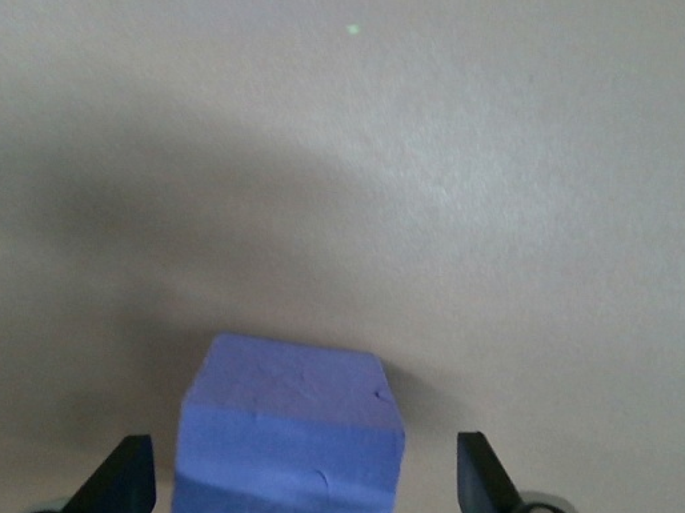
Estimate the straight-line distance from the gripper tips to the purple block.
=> Approximately 1.3 inches.
